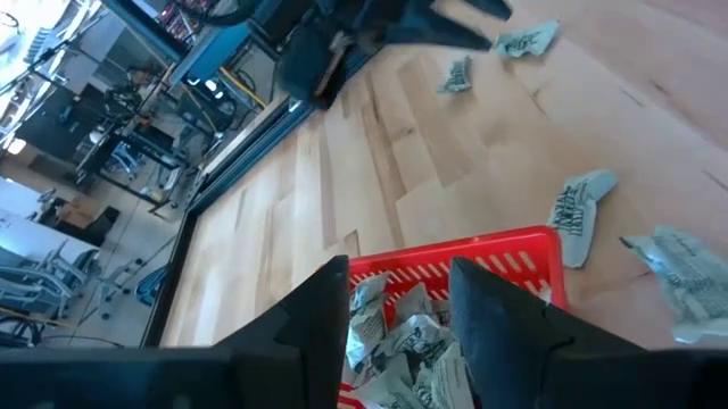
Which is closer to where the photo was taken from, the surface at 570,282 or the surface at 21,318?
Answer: The surface at 570,282.
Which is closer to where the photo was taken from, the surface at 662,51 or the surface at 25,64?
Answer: The surface at 662,51.
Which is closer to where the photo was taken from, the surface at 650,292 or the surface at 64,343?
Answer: The surface at 650,292.
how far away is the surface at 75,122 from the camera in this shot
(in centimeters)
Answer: 314 cm.
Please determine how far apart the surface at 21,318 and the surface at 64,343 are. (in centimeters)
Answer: 37 cm.
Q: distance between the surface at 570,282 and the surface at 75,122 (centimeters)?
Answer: 402 cm.
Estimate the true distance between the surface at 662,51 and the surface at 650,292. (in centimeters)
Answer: 16 cm.
